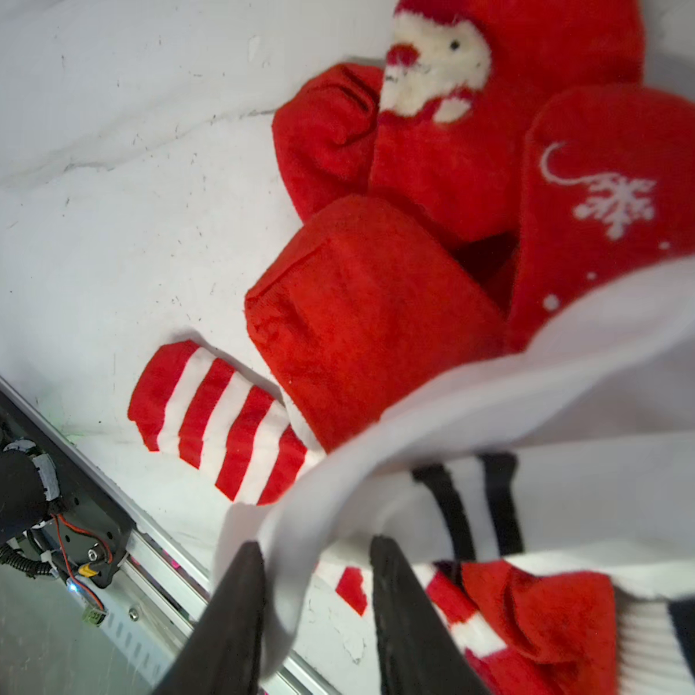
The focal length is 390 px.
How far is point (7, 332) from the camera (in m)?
0.328
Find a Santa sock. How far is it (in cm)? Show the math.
Position in the image: (651, 184)
Edge pixels: (578, 89), (654, 263)
Size in the image = sqrt((654 - 578)**2 + (263 - 89)**2) = 190 px
Real size ~ 5.1 cm
Distance from the camera = focal length * real size / size in the image = 390 * 5.1 / 190 = 10.5 cm
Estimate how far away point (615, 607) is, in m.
0.129
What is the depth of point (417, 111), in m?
0.142
